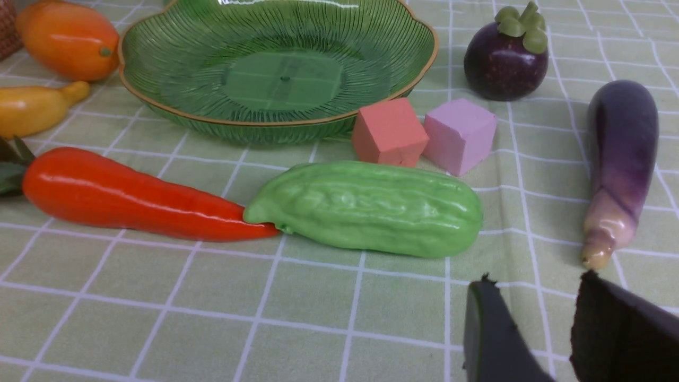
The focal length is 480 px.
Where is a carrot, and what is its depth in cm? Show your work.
Position in the image: (132, 196)
Opposite edges: (25, 174), (278, 230)
Size in the image = √((278 - 25)² + (230 - 174)²) = 259 px
Physical size ≈ 14.2 cm
Depth = focal length × physical size / size in the image = 480 × 14.2 / 259 = 26.3 cm
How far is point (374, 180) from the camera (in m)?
0.260
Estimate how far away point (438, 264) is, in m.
0.272
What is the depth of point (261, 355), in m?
0.231
